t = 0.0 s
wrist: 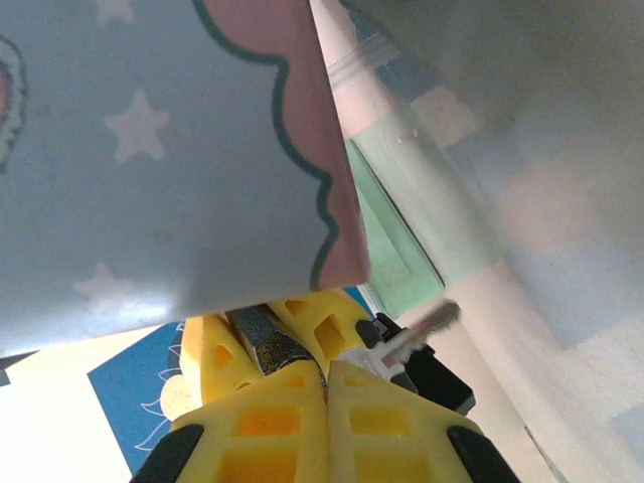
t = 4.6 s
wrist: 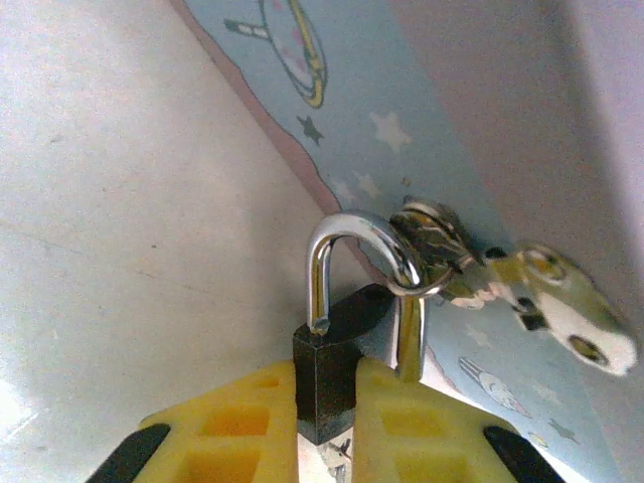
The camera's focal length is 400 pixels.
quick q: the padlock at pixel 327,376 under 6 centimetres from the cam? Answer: No.
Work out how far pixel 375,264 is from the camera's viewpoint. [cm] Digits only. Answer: 10.1
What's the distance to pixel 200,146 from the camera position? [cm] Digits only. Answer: 8.8
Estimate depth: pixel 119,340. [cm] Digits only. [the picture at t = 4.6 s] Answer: 8.7
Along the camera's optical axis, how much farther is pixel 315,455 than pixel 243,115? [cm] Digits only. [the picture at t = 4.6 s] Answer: 2.5
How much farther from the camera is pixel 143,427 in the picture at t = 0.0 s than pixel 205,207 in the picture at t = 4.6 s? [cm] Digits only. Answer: 73.4
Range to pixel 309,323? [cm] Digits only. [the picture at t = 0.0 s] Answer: 11.3
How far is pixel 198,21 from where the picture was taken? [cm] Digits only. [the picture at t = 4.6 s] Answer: 7.7
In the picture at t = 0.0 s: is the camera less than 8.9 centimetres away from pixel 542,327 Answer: No.
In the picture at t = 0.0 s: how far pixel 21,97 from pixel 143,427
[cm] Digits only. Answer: 92.6
